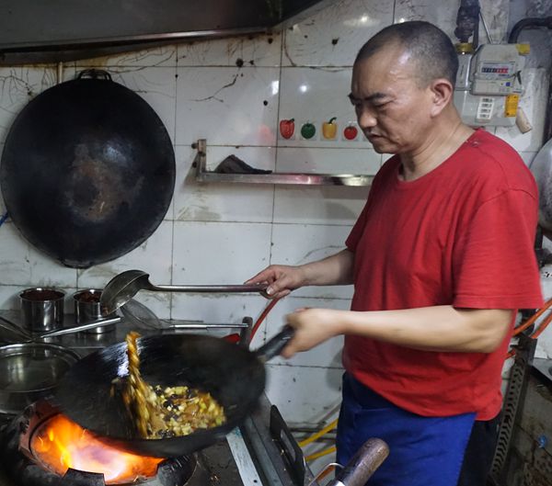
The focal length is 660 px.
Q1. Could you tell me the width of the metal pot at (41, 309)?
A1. Around 0.4 feet

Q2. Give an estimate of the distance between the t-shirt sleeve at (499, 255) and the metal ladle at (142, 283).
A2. Around 2.4 feet

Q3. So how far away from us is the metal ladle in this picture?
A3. Around 4.5 feet

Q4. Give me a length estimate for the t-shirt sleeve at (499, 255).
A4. Around 0.6 feet

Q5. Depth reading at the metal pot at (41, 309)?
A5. Around 5.7 feet

